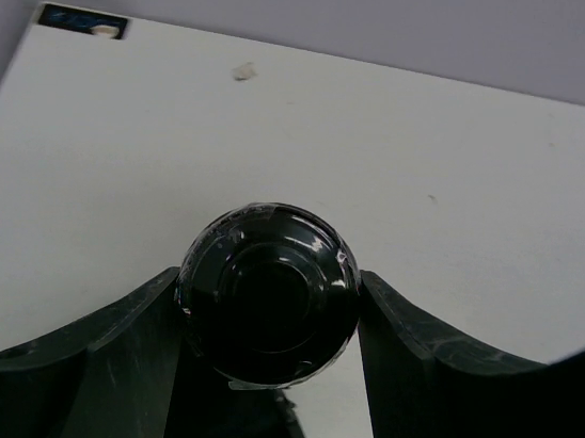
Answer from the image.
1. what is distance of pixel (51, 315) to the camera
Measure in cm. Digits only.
39.1
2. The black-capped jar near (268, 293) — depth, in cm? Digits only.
12.5
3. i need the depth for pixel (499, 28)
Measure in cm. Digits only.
46.4
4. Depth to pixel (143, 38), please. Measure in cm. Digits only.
51.8
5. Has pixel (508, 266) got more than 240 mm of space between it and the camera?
Yes
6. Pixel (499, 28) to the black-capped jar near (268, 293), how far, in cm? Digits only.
47.2
